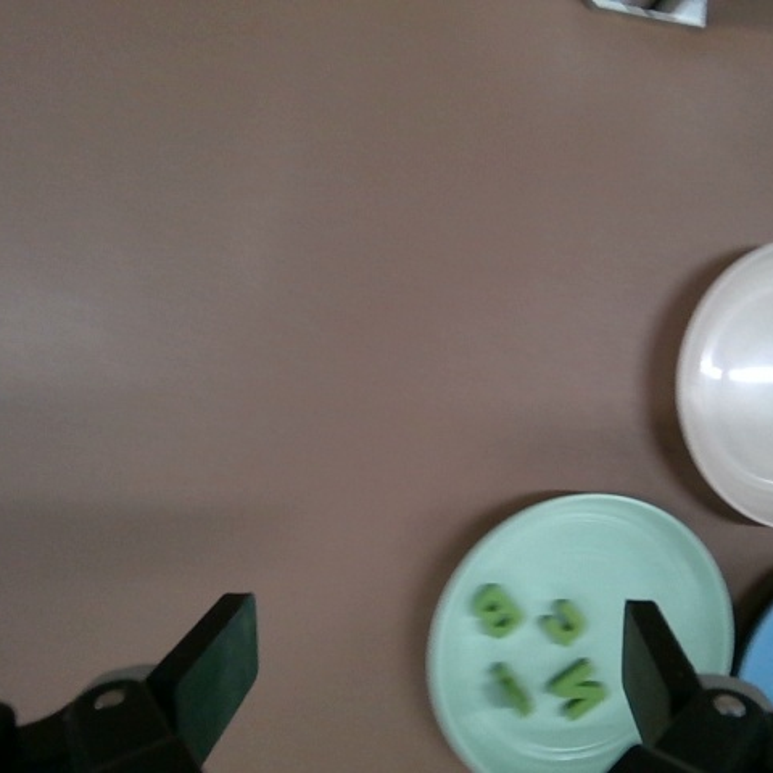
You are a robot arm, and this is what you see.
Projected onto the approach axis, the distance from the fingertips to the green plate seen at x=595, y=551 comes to 24.1 cm.
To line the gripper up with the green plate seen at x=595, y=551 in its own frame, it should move 8.5 cm right and 6.3 cm down.
